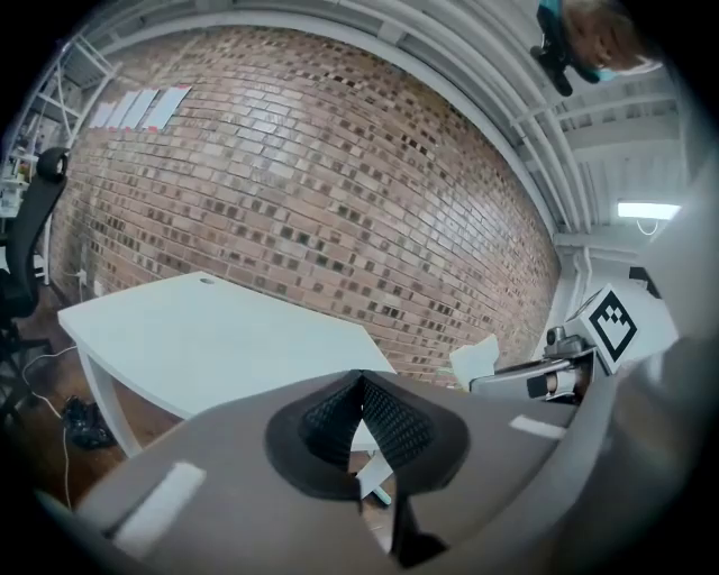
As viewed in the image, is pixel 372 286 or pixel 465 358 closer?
pixel 465 358

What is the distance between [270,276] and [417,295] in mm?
748

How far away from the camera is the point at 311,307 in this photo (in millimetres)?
758

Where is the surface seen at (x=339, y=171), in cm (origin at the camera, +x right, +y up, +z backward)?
(-8.0, 52.0, -67.6)

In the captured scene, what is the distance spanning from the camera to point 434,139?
0.762m

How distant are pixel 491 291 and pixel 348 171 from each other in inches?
50.47

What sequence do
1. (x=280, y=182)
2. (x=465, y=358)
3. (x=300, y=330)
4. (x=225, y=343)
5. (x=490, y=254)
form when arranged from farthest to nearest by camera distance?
1. (x=490, y=254)
2. (x=280, y=182)
3. (x=300, y=330)
4. (x=225, y=343)
5. (x=465, y=358)

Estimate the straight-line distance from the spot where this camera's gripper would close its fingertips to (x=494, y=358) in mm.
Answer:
143

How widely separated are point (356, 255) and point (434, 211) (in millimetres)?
509

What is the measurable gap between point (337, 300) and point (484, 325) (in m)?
1.193

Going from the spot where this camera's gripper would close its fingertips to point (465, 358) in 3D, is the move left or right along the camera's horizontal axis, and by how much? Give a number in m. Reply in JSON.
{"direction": "right", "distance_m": 0.102}

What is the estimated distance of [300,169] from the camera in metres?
0.629

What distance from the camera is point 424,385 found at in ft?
0.281

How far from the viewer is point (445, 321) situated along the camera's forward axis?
100.4 centimetres

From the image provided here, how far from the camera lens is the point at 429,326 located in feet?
3.186

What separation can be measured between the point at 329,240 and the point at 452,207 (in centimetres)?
74.6

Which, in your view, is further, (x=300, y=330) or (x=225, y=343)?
(x=300, y=330)

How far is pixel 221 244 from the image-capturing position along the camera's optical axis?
598 mm

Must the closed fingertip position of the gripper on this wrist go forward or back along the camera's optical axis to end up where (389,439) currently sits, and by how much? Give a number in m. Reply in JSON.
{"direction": "back", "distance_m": 0.038}

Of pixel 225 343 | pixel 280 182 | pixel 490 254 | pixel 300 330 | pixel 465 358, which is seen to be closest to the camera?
pixel 465 358

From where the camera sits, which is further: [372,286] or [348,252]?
[372,286]

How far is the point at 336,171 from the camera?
0.672 meters

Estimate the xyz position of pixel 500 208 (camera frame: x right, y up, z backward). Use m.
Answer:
(1.097, 0.599, -1.002)

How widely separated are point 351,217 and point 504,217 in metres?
1.254

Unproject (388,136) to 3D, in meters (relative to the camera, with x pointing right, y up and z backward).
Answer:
(0.157, 0.773, -0.696)

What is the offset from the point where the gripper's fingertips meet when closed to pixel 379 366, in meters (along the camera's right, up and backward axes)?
(0.059, -0.198, -0.384)

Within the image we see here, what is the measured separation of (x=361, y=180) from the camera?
2.325ft
